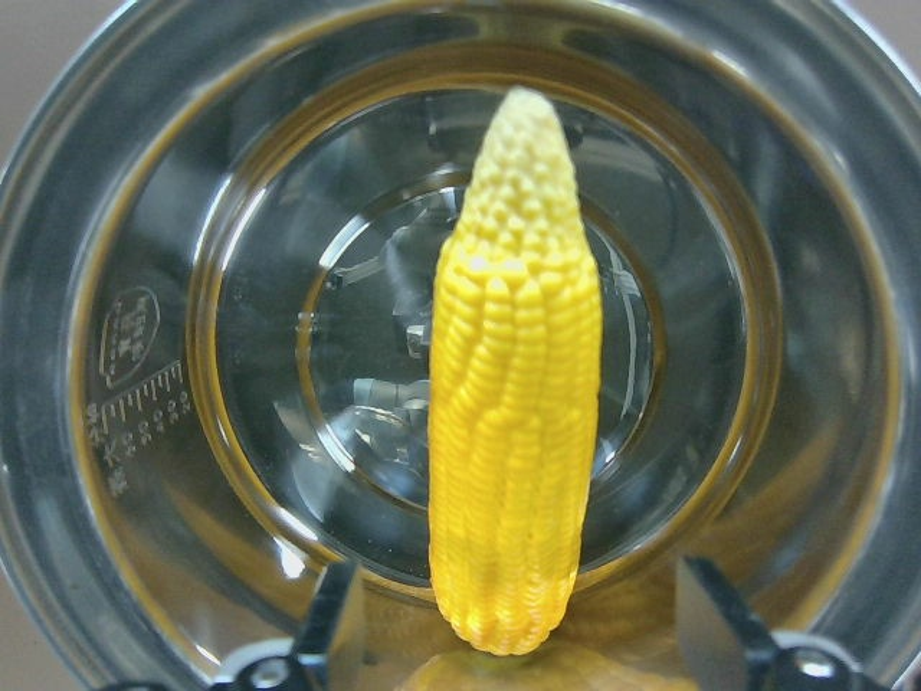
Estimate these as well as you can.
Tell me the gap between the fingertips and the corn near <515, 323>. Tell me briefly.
Roughly 2.5 in.
